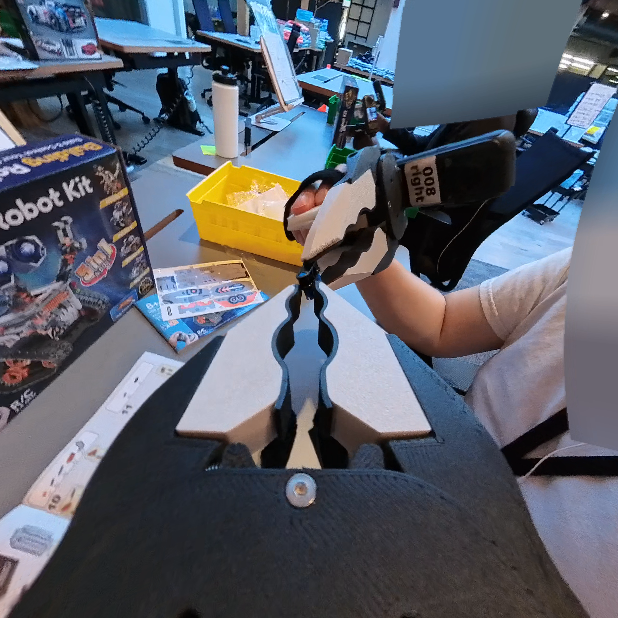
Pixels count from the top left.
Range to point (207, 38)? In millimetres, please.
3368 millimetres
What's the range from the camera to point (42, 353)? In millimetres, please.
297 millimetres
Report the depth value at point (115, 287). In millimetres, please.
369 millimetres
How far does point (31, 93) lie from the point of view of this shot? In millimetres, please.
1294 millimetres
